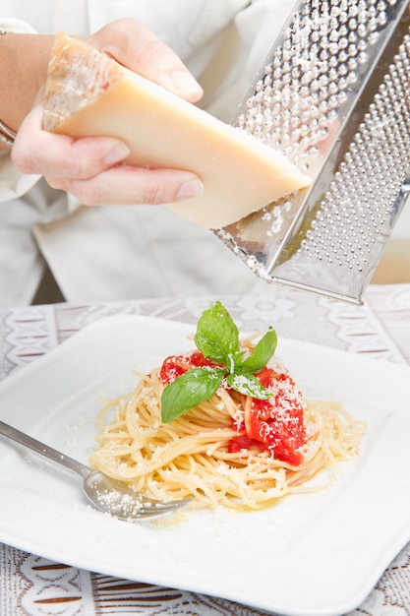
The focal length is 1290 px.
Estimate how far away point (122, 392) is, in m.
0.889
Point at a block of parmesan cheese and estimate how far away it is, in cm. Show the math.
Position in the image: (165, 134)
Edge pixels: (49, 67), (279, 197)
Size in pixels = sqrt((279 - 49)^2 + (197 - 67)^2) = 264 px
Actual size: about 14.1 cm
Distance from the camera = focal length * actual size / size in pixels = 1290 * 14.1 / 264 = 68.9 cm
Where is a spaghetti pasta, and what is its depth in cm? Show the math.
Position in the image: (218, 446)
Edge pixels: (98, 442), (356, 448)
Size in pixels = sqrt((356 - 98)^2 + (448 - 442)^2) = 258 px
Actual size: about 16.1 cm
Distance from the camera = focal length * actual size / size in pixels = 1290 * 16.1 / 258 = 80.5 cm
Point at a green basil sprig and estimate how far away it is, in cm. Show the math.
Position in the image: (227, 360)
Edge pixels: (161, 418), (271, 328)
Size in pixels = sqrt((271 - 161)^2 + (418 - 328)^2) = 142 px
Actual size: about 8.8 cm
Distance from the camera = focal length * actual size / size in pixels = 1290 * 8.8 / 142 = 79.9 cm
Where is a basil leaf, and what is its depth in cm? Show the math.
Position in the image: (189, 392)
Edge pixels: (161, 411), (222, 370)
Size in pixels = sqrt((222 - 161)^2 + (411 - 370)^2) = 73 px
Actual size: about 4.5 cm
Distance from the camera = focal length * actual size / size in pixels = 1290 * 4.5 / 73 = 79.5 cm
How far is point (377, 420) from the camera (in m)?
0.842
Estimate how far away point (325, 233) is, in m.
0.745
